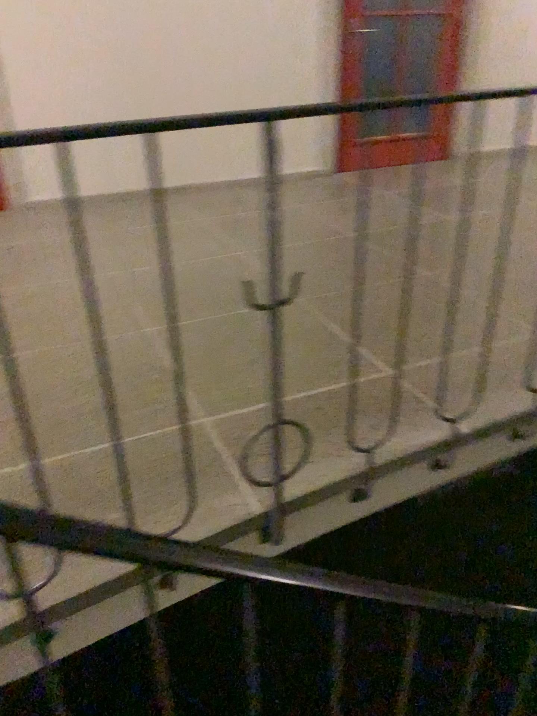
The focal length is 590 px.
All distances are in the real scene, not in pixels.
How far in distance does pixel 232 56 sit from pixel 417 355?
9.29 feet

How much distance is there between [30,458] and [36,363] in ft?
1.88

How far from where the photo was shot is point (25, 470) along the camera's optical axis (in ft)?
5.42

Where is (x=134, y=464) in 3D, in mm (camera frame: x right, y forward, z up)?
(-358, 1594, -307)

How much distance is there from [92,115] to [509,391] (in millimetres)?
3146

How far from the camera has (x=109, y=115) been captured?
3.78 metres

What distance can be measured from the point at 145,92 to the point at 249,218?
3.72 feet

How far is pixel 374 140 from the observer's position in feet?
14.9

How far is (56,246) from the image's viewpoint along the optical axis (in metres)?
3.48

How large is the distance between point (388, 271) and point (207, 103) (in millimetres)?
1974

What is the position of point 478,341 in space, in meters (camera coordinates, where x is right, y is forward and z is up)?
(0.78, 2.18, 0.03)

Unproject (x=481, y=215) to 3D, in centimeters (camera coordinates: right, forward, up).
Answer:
(128, 355, 81)

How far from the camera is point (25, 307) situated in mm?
2656

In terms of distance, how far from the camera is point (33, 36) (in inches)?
139

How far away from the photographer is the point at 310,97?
412 centimetres

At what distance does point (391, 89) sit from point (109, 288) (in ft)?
9.08

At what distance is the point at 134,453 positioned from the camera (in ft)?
5.35

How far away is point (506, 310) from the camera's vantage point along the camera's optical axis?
7.92 ft
